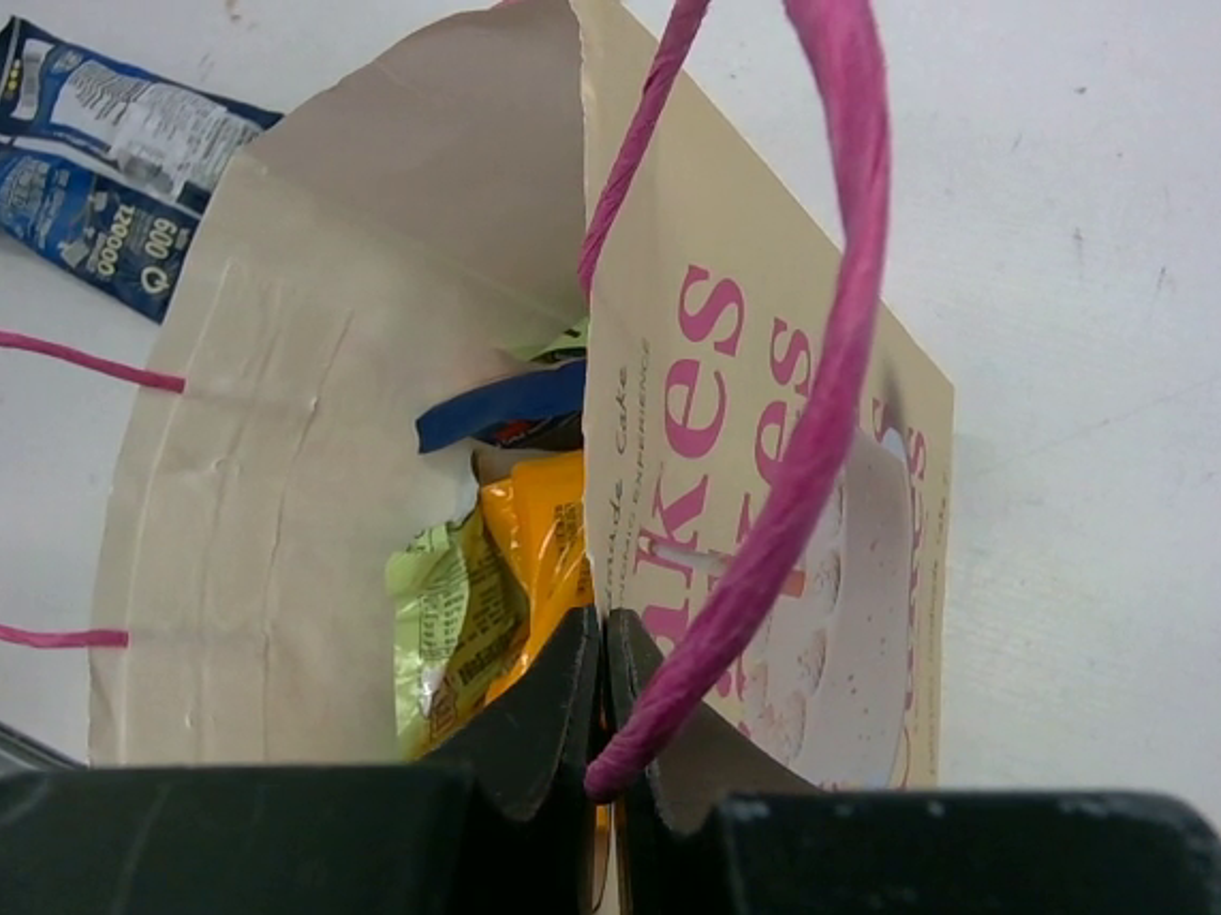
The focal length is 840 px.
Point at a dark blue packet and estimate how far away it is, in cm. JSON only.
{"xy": [107, 234], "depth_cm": 49.6}
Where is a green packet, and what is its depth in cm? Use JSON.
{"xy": [450, 586], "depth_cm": 27.2}
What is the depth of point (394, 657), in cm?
28.0
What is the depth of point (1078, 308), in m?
0.400
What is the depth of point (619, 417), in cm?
14.4
